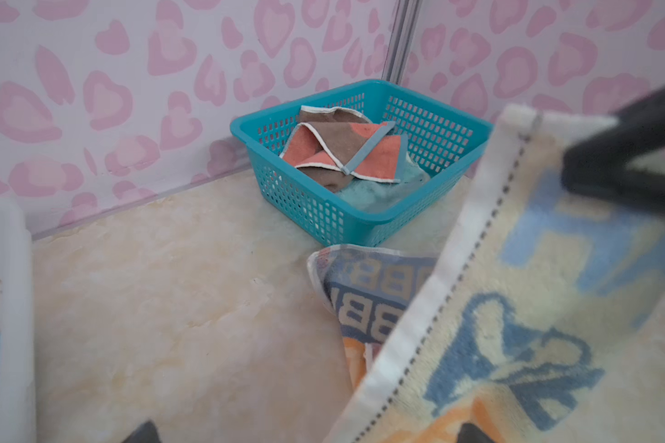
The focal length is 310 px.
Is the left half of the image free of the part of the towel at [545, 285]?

yes

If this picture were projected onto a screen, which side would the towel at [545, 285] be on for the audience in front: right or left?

right

